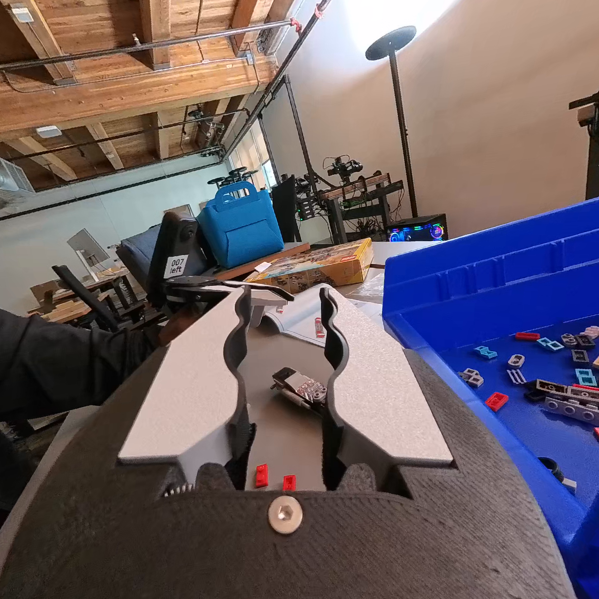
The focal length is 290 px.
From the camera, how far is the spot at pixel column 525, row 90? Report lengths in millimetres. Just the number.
2155
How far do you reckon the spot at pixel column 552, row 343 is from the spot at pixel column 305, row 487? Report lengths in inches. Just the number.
9.0
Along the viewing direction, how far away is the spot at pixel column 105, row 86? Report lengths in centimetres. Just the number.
380.0
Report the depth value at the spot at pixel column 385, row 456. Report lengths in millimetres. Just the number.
63
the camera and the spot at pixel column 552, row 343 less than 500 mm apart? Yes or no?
yes
